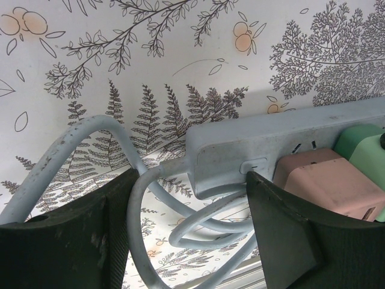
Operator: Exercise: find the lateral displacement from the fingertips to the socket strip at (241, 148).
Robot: Right 28 millimeters
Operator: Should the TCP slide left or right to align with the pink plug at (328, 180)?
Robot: Right
